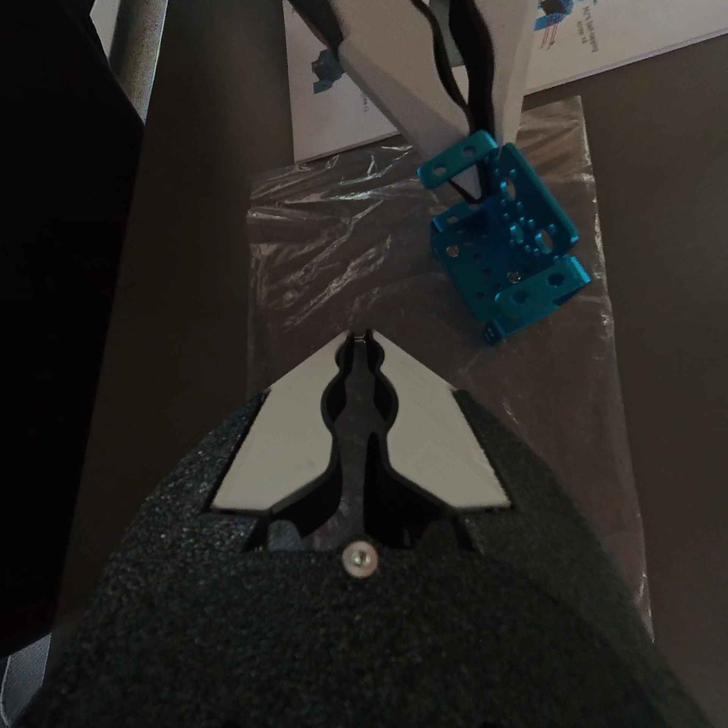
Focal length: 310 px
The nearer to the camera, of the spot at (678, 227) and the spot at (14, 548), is the spot at (678, 227).
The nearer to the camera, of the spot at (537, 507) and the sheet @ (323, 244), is the spot at (537, 507).
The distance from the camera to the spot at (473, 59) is 9.5 cm.
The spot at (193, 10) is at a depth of 21.6 cm.
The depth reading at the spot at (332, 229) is 16.9 cm.
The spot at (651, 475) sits 12.0 cm from the camera.
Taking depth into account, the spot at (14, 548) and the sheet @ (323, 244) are 24.2 cm apart.
